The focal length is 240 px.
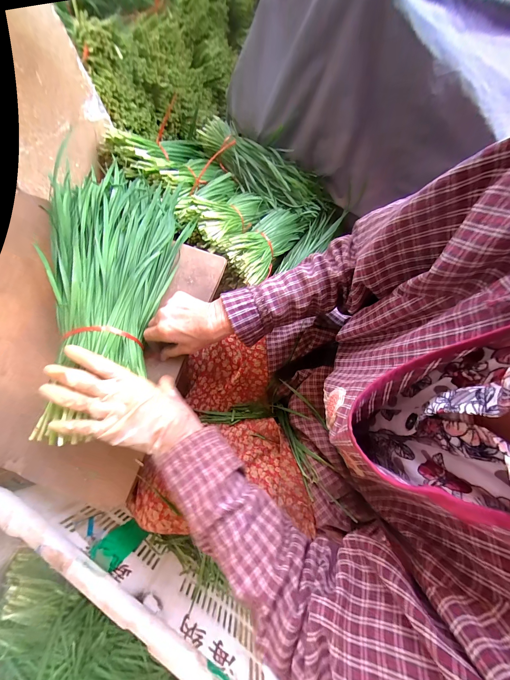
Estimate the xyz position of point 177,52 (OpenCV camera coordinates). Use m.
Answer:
(-0.234, -0.864, 0.731)

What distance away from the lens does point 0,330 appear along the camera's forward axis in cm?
40.4

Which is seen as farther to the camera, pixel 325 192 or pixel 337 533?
pixel 325 192

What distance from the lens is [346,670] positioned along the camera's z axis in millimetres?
177

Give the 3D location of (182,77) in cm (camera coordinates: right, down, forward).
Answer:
(-22.5, -81.6, 75.6)

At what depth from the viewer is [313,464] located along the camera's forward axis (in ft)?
1.304

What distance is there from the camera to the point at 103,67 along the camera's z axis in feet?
1.926

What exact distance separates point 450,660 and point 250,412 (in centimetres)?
37.9

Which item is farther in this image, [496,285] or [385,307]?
[385,307]

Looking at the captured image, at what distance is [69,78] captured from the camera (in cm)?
49.3

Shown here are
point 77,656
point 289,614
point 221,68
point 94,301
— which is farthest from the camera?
point 221,68

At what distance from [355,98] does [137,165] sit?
48.3 cm

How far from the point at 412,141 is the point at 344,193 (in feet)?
0.578

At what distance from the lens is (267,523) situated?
0.254 metres

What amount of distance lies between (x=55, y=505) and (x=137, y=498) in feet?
0.526

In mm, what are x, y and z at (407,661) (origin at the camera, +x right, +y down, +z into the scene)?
(102, 215, 163)

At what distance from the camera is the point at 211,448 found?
26.7 centimetres

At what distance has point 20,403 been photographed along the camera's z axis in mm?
378

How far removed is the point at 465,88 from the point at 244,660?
966mm

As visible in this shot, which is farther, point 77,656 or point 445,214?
point 77,656

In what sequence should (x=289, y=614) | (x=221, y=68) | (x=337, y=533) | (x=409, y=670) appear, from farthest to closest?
(x=221, y=68)
(x=337, y=533)
(x=289, y=614)
(x=409, y=670)

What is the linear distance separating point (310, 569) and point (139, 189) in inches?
23.21

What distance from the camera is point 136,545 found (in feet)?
1.465
